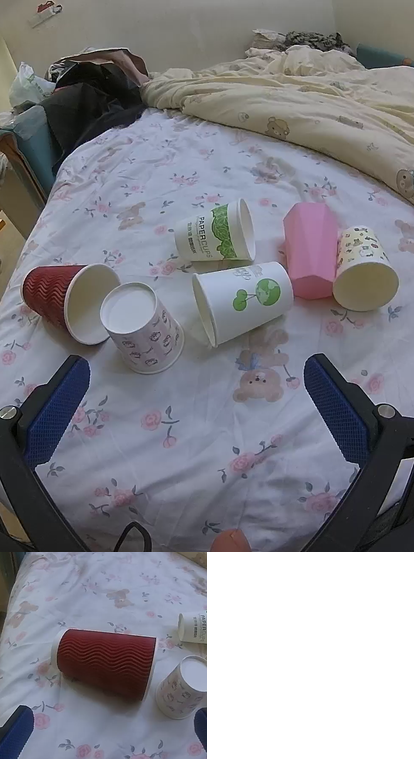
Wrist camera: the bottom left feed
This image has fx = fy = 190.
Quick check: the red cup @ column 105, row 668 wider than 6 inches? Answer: no
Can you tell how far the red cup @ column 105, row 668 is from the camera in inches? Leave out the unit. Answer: 8.7
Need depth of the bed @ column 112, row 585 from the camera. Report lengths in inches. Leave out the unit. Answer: 16.2
